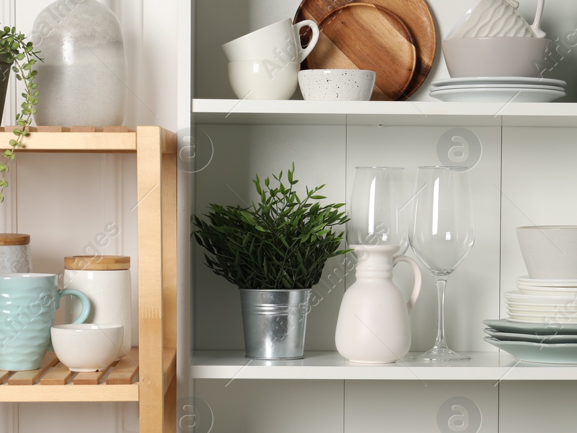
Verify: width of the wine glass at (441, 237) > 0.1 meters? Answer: No
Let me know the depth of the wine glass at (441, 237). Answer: 1.50 meters
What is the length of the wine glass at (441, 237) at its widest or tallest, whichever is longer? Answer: 0.23 meters
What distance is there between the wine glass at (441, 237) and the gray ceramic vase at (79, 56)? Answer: 0.48 meters
